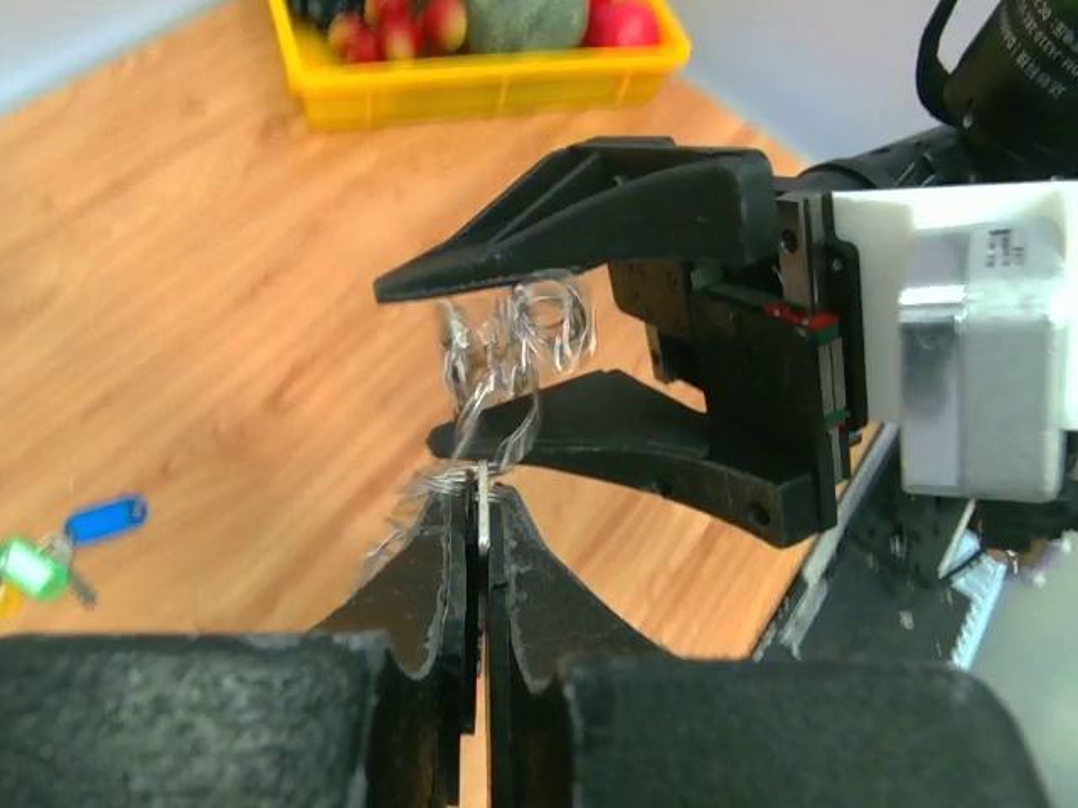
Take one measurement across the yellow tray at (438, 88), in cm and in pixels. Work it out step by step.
Actual span ≈ 35.9 cm
Edge pixels: (285, 65), (683, 65)
Span in the image = 683 − 285 = 398 px
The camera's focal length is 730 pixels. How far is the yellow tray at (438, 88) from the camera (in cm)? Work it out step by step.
Distance from the camera = focal length × actual span / span in the image = 730 × 35.9 / 398 = 65.8 cm
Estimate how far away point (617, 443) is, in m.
0.215
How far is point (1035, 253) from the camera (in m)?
0.130
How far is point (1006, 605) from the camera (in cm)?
53.8
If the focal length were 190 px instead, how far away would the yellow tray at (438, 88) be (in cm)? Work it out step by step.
Distance from the camera = focal length × actual span / span in the image = 190 × 35.9 / 398 = 17.1 cm
